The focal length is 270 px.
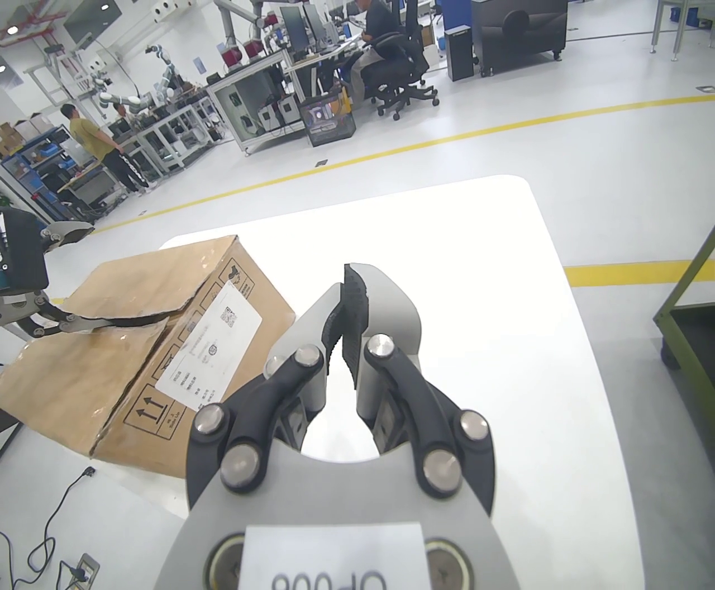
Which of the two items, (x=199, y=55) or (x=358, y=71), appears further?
(x=199, y=55)

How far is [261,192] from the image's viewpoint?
8.144ft

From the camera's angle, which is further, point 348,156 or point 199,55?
point 199,55

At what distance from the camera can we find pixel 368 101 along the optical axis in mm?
3157

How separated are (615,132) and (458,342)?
6.671ft

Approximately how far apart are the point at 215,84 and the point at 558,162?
349.8cm

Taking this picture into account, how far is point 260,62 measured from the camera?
2.743 metres

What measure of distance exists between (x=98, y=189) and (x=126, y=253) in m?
2.633

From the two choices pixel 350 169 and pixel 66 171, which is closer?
pixel 350 169

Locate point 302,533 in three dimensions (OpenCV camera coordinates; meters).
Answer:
(-0.008, 0.045, 0.046)

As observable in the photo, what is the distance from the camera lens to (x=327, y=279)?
459 mm

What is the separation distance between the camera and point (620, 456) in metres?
0.191

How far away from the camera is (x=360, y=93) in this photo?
2970 mm

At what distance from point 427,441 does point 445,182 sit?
178.0 cm

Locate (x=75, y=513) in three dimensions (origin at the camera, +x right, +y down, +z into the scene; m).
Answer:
(-1.233, 1.033, 1.057)

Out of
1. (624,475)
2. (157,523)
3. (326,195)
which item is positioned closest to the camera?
(624,475)

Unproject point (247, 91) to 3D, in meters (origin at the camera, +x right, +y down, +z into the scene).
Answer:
(-1.187, -2.281, 3.045)

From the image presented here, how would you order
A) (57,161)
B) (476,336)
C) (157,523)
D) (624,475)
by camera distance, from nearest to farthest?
(624,475) → (476,336) → (157,523) → (57,161)

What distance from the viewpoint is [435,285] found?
1.221 ft

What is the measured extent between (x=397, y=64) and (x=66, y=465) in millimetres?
3860

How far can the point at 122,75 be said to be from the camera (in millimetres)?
4069

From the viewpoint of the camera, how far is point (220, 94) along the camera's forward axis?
303.0 centimetres

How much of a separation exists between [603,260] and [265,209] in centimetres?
215.8
